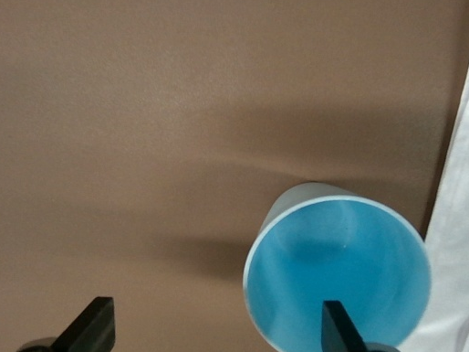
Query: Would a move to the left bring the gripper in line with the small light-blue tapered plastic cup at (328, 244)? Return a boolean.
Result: False
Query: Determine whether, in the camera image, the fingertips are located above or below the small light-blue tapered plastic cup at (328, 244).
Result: The fingertips appear below the small light-blue tapered plastic cup at (328, 244) in the camera image.
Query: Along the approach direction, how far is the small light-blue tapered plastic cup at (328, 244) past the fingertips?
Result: In the gripper's forward direction, the gap from the tips to the small light-blue tapered plastic cup at (328, 244) measures 2.5 inches.
